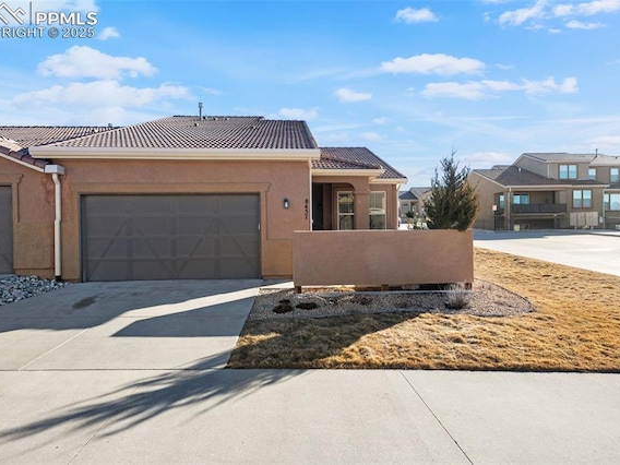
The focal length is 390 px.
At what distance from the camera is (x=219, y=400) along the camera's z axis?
12.5ft

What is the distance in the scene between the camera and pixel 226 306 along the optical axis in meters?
7.58

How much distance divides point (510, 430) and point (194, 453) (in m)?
2.61

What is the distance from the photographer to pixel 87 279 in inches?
412

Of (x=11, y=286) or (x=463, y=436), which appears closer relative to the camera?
(x=463, y=436)

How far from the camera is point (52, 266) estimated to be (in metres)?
10.3

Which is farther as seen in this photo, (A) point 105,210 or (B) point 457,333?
(A) point 105,210

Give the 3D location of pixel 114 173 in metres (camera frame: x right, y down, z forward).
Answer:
(-5.23, -1.59, 10.33)

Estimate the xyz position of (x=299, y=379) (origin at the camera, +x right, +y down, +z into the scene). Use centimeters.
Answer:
(-11, 162, 427)

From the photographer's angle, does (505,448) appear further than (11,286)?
No

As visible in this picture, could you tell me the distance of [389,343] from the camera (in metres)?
5.32

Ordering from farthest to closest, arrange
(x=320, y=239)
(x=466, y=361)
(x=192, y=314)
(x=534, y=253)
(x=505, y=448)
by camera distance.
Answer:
1. (x=534, y=253)
2. (x=320, y=239)
3. (x=192, y=314)
4. (x=466, y=361)
5. (x=505, y=448)

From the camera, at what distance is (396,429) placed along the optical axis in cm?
331

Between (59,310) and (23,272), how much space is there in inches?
161

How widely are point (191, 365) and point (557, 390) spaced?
4.06 meters

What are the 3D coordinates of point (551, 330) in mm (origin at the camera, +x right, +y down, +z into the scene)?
(3627, 1465, 5809)

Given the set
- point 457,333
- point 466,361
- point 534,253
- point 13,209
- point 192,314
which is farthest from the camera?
point 534,253

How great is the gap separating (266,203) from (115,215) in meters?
4.13

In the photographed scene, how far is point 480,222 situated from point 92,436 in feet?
145

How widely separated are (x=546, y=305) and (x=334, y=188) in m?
10.3

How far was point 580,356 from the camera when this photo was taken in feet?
15.9

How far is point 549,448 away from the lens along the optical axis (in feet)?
10.0

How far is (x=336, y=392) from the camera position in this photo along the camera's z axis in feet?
13.0
